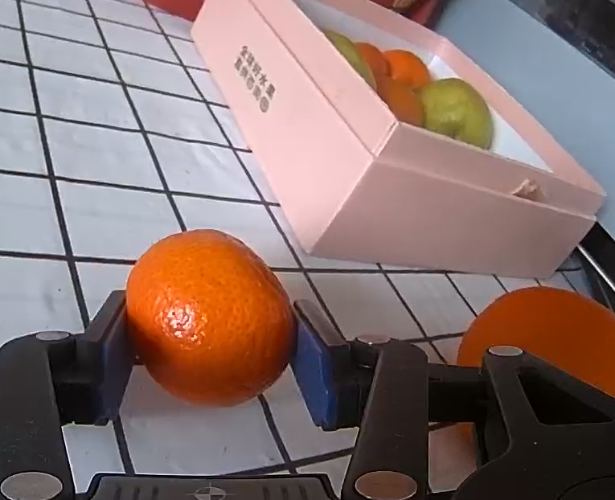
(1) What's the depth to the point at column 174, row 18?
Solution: The depth is 0.378 metres.
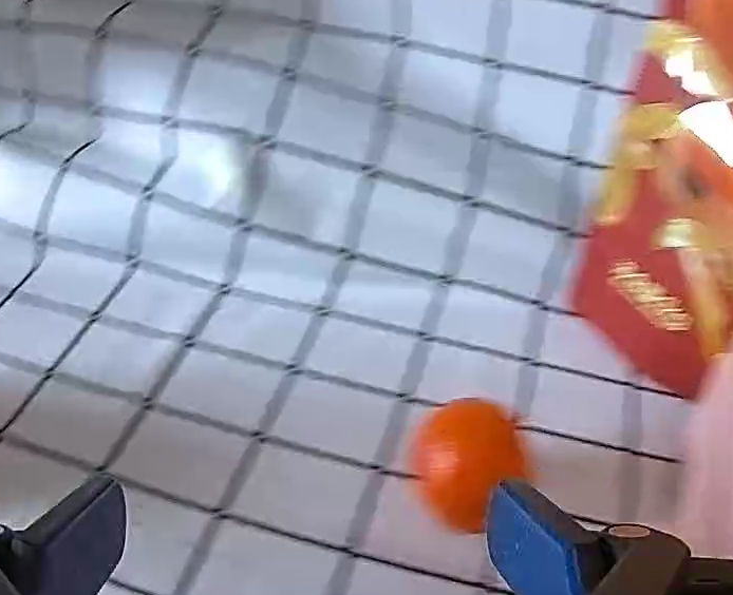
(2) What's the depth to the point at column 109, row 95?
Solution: The depth is 0.359 metres.
